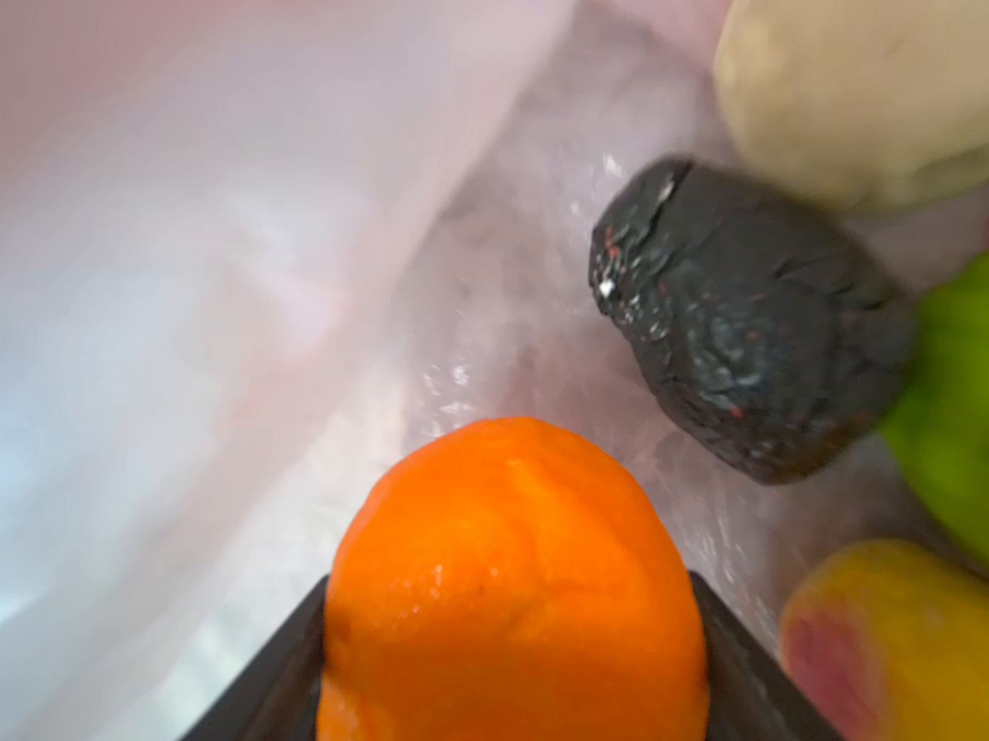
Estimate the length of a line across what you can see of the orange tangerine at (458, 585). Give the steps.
True span ≈ 6.0 cm
Edge pixels: (328, 585), (691, 585)
Span in the image = 691 - 328 = 363 px
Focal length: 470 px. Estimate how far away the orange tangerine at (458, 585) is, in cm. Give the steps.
Depth = focal length × true span / span in the image = 470 × 6.0 / 363 = 7.8 cm
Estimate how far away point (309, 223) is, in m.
0.169
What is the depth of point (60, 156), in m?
0.190
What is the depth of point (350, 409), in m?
0.166
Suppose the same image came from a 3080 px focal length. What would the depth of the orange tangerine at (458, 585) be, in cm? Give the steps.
Depth = focal length × true span / span in the image = 3080 × 6.0 / 363 = 50.9 cm
